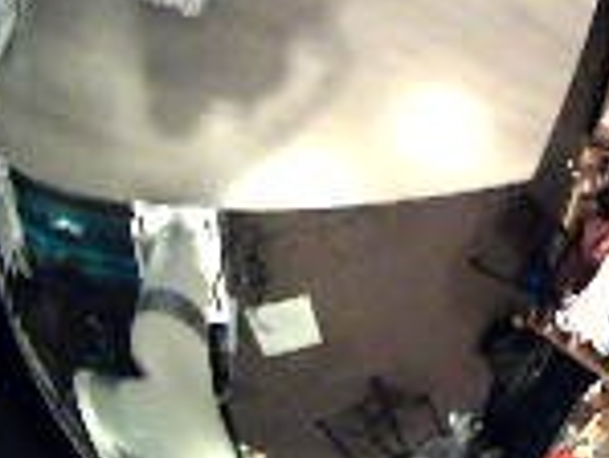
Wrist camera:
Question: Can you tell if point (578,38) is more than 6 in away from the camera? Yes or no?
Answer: Yes

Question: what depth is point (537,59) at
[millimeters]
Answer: Roughly 336 mm

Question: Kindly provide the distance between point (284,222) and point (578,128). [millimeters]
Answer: Roughly 1783 mm

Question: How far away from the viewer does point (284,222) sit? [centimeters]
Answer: Roughly 131.0 cm

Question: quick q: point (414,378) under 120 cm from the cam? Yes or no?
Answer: No

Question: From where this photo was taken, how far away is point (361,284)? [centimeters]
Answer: Roughly 150.3 cm

